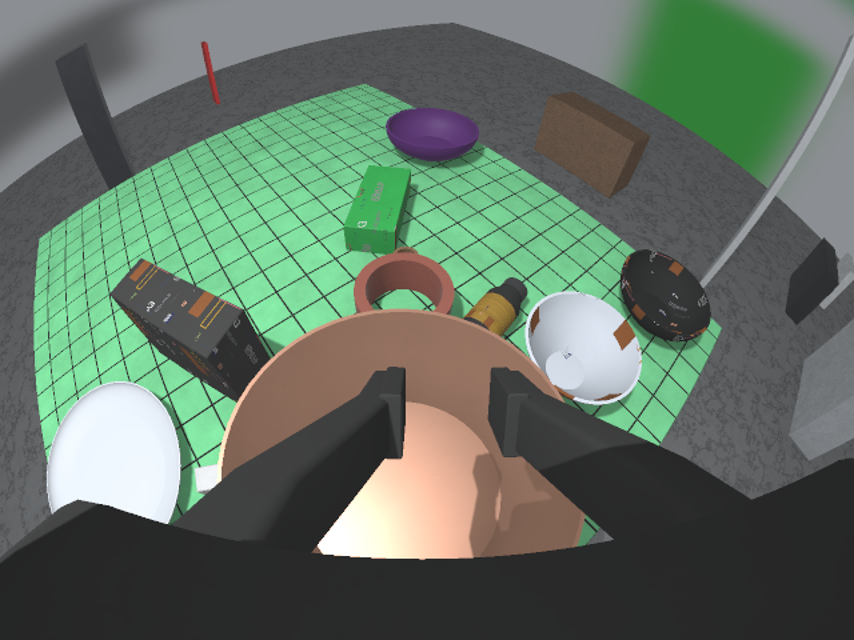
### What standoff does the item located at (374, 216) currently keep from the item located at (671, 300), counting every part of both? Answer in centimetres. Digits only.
27.4

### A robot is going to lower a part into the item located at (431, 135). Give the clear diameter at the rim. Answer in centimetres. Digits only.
14.5

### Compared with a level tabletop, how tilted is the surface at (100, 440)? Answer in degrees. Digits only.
0

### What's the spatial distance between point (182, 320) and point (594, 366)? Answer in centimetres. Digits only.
39.3

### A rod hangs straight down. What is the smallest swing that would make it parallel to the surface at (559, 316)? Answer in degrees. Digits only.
33

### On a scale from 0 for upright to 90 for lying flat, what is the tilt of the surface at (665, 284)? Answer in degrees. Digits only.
45

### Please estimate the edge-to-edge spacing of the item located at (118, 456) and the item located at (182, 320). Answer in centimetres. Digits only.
4.3

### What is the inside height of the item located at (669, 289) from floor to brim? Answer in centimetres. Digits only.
4.6

